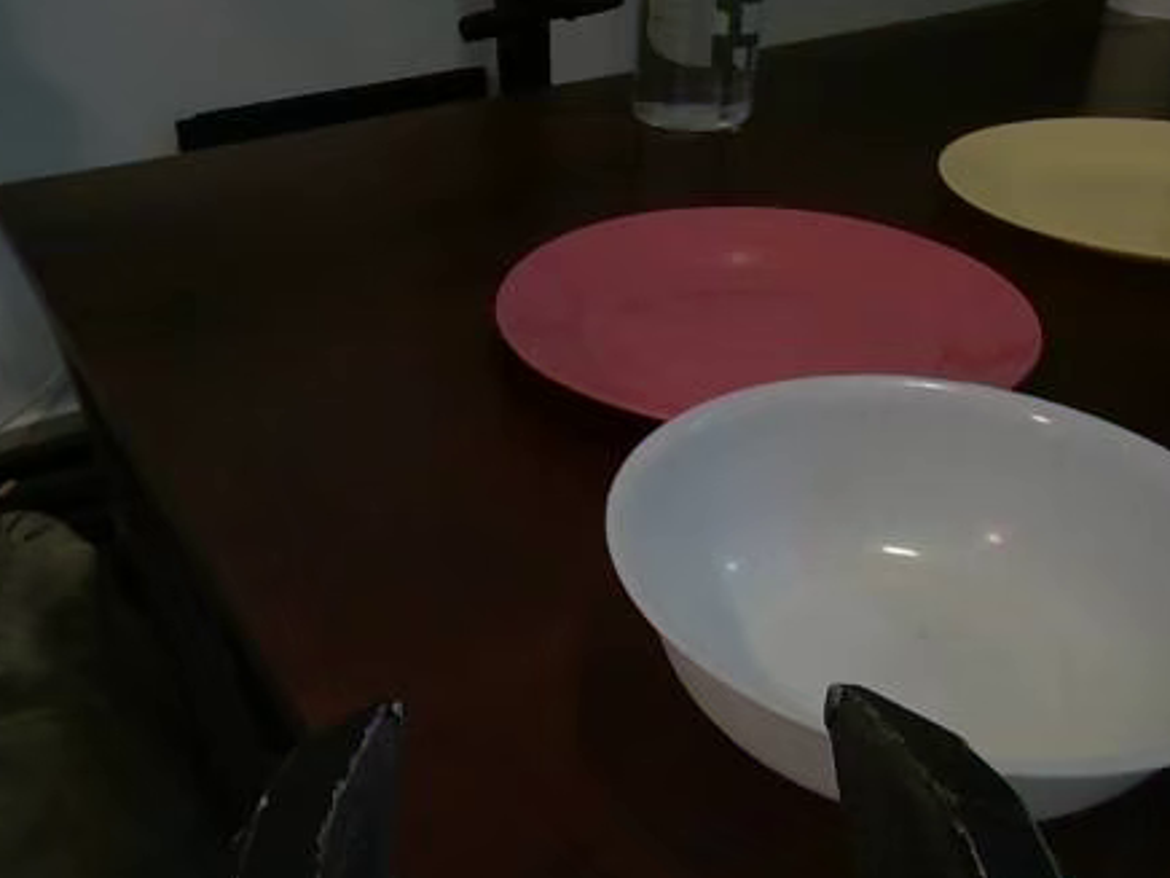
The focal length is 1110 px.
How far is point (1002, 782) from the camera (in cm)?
8.6
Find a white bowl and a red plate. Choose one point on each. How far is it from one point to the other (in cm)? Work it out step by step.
White bowl: pixel (980, 554), depth ~ 29.7 cm
Red plate: pixel (658, 312), depth ~ 46.0 cm
Difference in the image plane ~ 12.6 cm
Depth difference = 46.0 - 29.7 = 16.3 cm
Straight-line distance = sqrt(difference in the image plane**2 + depth difference**2) = sqrt(12.6**2 + 16.3**2) = 20.6 cm
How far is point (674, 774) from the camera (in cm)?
26.1
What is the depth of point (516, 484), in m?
0.363
